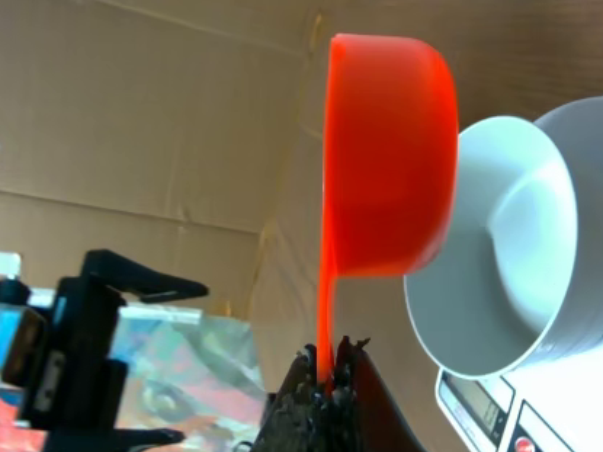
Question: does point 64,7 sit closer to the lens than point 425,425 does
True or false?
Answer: false

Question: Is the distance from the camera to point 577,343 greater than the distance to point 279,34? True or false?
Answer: false

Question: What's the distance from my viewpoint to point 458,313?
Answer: 0.252 m

